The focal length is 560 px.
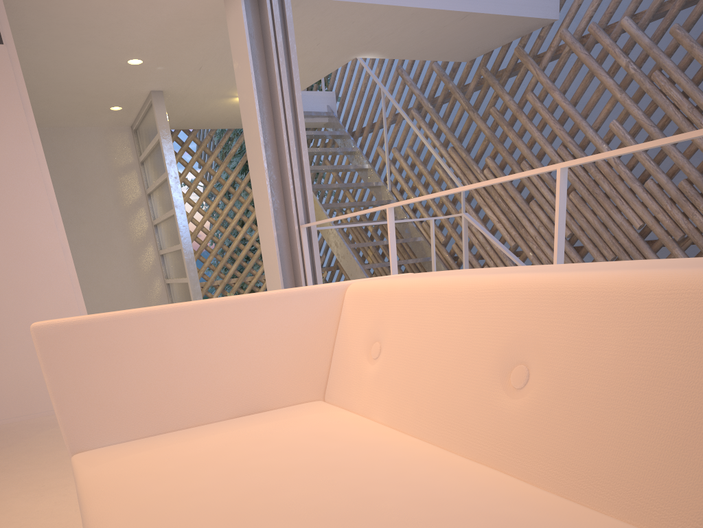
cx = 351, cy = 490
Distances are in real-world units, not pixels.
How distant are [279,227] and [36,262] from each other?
2.53 feet

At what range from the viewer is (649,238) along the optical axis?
382cm

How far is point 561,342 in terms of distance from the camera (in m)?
0.43

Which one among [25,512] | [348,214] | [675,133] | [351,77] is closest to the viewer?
[25,512]

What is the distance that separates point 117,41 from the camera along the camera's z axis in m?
2.03

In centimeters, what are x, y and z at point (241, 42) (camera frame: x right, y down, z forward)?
(-33, -135, 170)

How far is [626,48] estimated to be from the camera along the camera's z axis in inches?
83.9

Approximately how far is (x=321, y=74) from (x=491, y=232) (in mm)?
1087

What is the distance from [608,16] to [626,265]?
8.17 feet

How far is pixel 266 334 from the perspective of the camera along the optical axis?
2.36 feet

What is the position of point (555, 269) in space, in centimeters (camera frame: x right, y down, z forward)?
(17, -19, 48)

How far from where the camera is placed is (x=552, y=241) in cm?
256

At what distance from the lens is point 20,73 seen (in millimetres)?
1548

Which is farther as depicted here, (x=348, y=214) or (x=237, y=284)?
(x=237, y=284)

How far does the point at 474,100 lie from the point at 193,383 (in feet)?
17.8

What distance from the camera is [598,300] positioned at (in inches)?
15.9

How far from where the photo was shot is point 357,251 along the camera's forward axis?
3.81 m

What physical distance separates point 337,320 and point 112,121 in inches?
124

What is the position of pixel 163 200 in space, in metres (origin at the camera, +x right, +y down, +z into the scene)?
(-1.00, -1.55, 3.02)

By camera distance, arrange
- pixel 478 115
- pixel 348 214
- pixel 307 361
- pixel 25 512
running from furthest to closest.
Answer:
pixel 478 115
pixel 348 214
pixel 25 512
pixel 307 361

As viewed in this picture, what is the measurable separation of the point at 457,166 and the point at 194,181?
1.70 m

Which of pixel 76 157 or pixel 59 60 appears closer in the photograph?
pixel 59 60

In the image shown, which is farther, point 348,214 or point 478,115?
point 478,115
